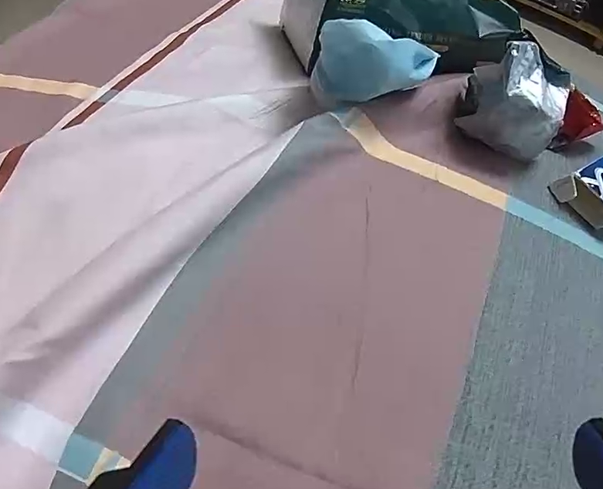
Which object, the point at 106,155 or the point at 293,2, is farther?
the point at 293,2

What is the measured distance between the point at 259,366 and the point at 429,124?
0.188m

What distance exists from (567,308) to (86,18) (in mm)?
422

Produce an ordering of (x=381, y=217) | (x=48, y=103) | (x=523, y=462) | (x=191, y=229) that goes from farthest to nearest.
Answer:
(x=48, y=103) > (x=381, y=217) > (x=191, y=229) > (x=523, y=462)

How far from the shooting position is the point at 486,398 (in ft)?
0.558

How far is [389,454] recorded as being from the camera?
0.153 m

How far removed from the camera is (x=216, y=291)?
0.191m

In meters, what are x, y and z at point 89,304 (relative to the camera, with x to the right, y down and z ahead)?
(-0.079, 0.020, 0.162)

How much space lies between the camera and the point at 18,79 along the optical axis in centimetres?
28.8

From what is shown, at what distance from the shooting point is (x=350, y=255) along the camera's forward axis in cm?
21.0

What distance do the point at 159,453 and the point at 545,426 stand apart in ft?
0.490

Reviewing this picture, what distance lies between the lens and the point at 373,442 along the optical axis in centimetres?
15.6

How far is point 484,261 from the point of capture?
21.7 cm

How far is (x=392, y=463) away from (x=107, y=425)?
0.335 feet

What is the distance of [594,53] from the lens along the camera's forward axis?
1784 millimetres

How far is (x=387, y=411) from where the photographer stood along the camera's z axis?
0.539 ft

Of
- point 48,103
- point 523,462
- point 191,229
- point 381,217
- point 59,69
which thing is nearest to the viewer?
point 523,462

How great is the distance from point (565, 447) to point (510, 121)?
0.586ft

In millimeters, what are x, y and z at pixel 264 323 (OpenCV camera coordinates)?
(-15, 31, 184)

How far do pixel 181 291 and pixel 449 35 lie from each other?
245mm

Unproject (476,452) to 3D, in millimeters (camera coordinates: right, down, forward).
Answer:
(64, 77, 155)

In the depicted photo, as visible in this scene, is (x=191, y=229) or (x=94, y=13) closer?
(x=191, y=229)

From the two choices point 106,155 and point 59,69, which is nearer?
point 106,155
